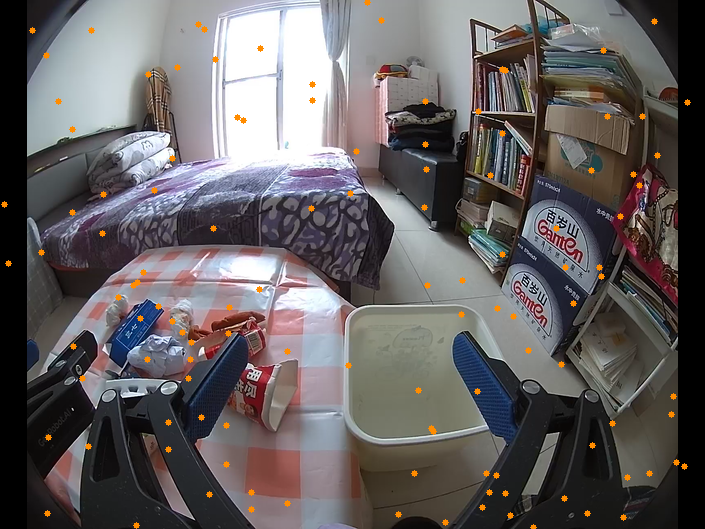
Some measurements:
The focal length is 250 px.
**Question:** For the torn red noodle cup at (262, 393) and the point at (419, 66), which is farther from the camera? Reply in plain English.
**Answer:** Looks like the point at (419, 66).

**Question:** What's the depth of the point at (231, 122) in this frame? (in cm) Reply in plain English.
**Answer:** It's about 218.0 centimeters away.

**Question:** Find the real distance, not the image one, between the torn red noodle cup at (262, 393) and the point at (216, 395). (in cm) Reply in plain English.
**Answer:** The distance is about 15.8 centimeters.

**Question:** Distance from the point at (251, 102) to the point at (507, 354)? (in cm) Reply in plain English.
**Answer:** My estimate is 293.5 centimeters.

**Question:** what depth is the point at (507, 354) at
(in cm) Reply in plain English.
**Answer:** Depth: 59.8 centimeters.

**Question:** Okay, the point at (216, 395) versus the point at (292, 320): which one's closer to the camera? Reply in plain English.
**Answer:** That would be the point at (216, 395).

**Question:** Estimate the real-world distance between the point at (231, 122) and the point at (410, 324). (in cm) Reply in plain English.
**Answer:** Approximately 281.4 centimeters.

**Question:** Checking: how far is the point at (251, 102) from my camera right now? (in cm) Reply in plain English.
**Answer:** About 210.6 centimeters from the camera.

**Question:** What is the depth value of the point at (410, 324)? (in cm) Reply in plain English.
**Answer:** 40.3 centimeters.

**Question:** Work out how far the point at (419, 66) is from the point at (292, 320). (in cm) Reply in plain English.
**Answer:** That's roughly 226.5 centimeters.

